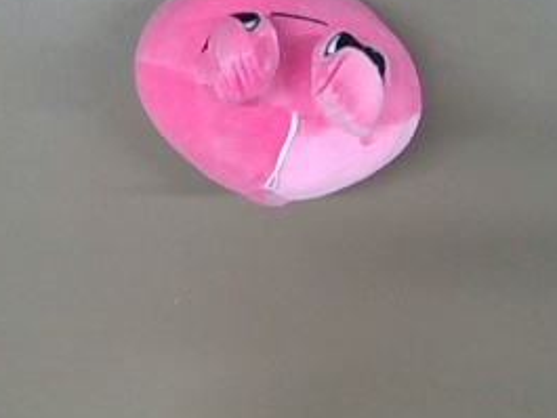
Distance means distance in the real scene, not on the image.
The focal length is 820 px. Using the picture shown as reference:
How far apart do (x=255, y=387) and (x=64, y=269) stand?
0.596ft

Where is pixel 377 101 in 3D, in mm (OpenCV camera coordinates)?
(54, -59, 447)

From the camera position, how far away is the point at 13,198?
632mm

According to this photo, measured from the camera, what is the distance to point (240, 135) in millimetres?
489

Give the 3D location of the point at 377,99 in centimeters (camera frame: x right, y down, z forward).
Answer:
(5.4, -6.0, 44.6)

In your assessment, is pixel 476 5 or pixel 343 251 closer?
pixel 476 5

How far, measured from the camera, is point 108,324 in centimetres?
65.7

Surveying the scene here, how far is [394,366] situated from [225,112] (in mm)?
288

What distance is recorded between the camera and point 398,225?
63.9 cm

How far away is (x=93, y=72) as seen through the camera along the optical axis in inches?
23.99

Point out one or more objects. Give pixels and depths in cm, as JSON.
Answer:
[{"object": "pink toy", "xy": [280, 110], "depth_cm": 47.3}]

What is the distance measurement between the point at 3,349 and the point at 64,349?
0.05 m

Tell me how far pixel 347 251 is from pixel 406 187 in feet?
0.22

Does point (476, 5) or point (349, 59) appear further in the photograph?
point (476, 5)

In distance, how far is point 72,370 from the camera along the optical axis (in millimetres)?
666

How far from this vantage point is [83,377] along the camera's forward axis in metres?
0.67

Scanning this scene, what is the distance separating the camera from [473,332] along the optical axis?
66.0 centimetres

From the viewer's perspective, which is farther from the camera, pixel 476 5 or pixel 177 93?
pixel 476 5
